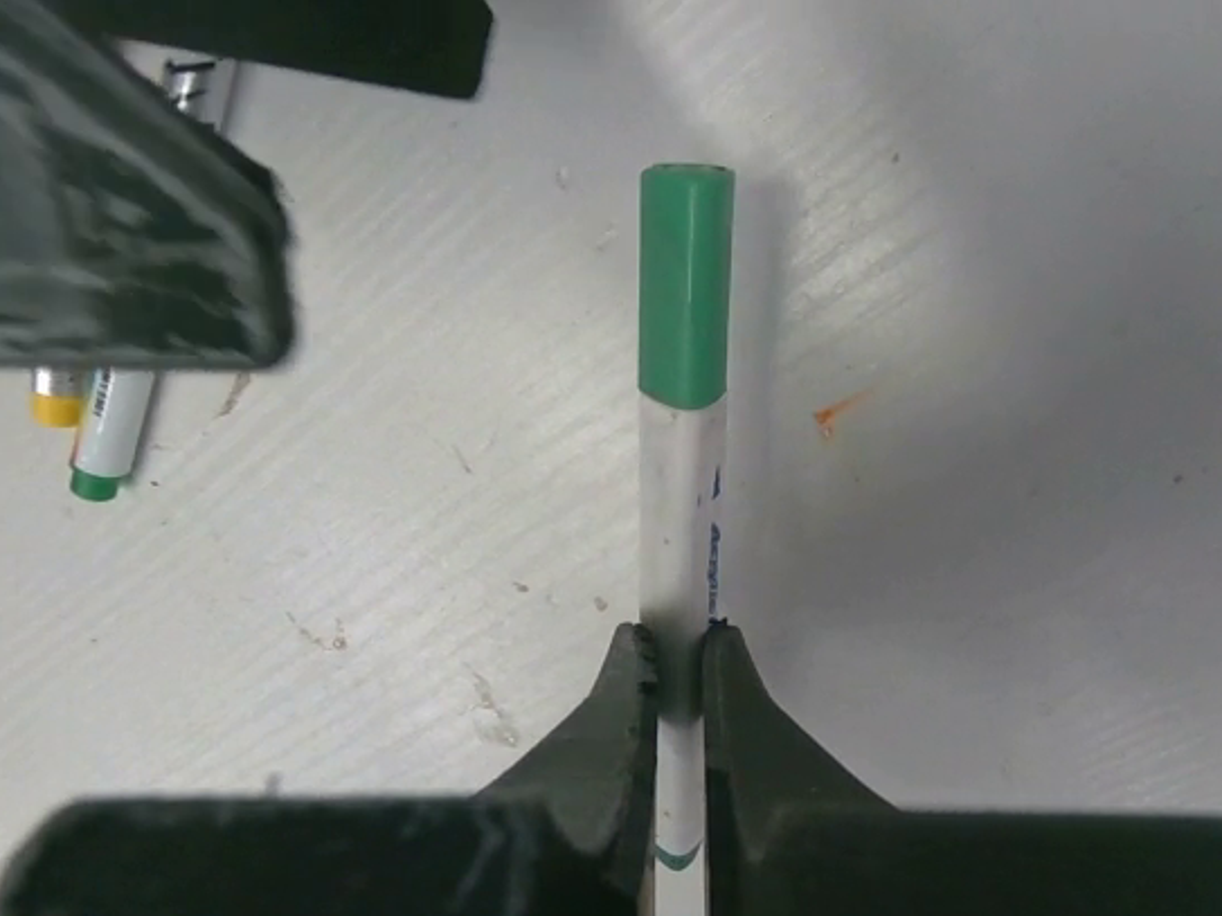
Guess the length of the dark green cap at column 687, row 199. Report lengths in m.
0.031
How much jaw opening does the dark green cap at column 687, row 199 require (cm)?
1.2
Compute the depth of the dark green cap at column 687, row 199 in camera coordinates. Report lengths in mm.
109
